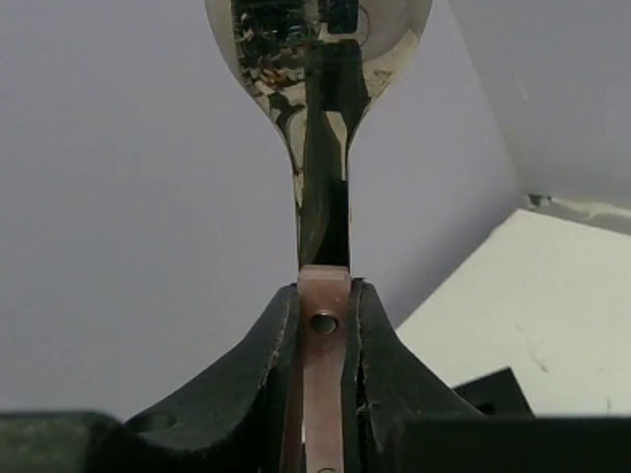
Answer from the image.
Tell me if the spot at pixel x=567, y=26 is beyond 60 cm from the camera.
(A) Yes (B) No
(B) No
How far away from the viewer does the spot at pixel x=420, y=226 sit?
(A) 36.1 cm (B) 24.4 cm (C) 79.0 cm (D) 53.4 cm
(D) 53.4 cm
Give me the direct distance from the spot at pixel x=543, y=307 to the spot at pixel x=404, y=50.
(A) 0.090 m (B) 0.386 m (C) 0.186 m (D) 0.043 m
(B) 0.386 m
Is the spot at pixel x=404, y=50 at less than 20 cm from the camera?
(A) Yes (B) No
(A) Yes
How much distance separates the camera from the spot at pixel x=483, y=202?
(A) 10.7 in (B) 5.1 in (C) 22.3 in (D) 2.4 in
(C) 22.3 in
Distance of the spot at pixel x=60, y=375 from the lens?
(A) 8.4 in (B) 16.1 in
(B) 16.1 in
